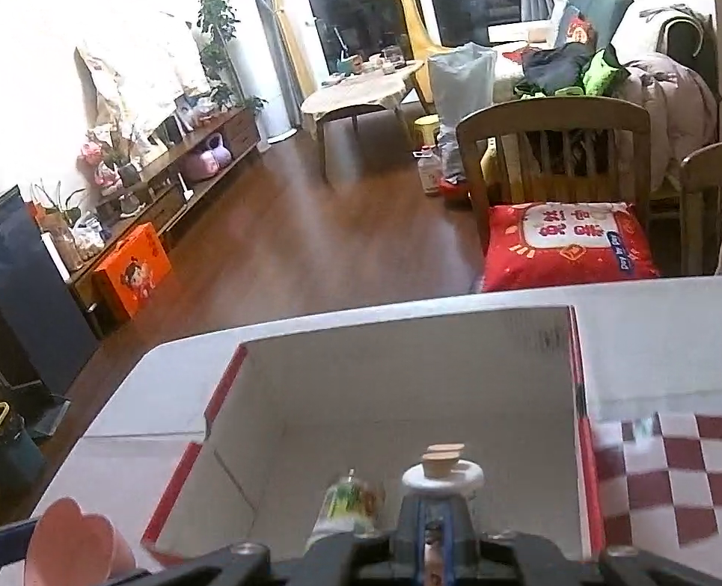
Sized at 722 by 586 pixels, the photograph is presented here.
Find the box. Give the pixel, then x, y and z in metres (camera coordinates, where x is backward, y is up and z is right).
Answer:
[586,467], at (-0.267, -0.091, 0.118)

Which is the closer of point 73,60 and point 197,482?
point 197,482

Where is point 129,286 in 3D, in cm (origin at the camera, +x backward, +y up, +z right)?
(-261.9, 6.3, -115.2)

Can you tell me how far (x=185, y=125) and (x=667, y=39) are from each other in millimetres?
3178

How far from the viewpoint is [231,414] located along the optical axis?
42.4 cm

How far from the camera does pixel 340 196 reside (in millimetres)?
3151

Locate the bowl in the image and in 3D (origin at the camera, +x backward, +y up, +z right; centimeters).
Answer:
(73,560), at (-20.4, -11.2, -13.3)

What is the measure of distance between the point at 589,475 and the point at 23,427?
6.713 ft

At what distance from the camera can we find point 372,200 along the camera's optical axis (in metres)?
2.945

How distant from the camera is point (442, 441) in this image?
0.440 meters

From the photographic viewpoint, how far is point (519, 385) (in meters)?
0.424

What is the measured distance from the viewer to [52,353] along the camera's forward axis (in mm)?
2162

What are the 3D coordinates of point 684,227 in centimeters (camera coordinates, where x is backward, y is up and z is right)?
(-82.7, 12.9, 53.8)

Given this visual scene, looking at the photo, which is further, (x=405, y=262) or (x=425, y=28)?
(x=425, y=28)

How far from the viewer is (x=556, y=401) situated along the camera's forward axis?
42.1 cm

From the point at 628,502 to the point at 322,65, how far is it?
15.944ft

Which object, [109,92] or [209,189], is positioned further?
[209,189]

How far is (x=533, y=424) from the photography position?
1.395 feet

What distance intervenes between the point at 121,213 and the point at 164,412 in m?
2.697
